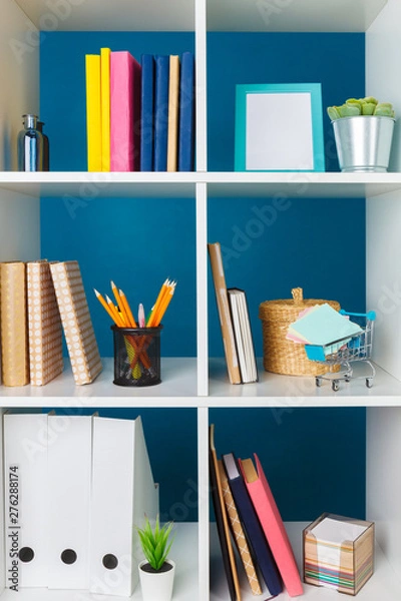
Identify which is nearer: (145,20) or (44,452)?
(44,452)

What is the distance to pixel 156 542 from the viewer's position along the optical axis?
1.39 meters

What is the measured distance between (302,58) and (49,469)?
1.15m

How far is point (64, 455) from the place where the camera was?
4.69 ft

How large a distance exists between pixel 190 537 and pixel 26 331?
63cm

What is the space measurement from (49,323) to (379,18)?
3.22ft

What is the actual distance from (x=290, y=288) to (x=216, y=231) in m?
0.24

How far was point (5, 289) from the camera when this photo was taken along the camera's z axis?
1415 mm

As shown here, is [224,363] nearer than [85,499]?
No

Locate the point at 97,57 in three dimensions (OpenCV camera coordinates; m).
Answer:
(-0.19, -0.46, 1.38)

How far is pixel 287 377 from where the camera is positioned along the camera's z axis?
5.08 ft

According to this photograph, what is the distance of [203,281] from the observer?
1355mm

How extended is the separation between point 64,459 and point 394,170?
862mm

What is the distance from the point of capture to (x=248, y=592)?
57.0 inches

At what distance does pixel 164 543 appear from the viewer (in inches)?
54.6

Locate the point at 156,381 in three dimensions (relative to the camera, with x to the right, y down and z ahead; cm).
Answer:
(-9, 16, 148)

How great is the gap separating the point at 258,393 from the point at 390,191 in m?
0.51

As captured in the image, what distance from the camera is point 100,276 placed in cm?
186

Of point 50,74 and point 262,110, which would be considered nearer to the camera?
point 262,110

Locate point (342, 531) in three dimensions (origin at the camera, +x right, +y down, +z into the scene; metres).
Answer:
(0.30, 0.48, 1.54)

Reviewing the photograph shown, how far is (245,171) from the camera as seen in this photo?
4.71ft
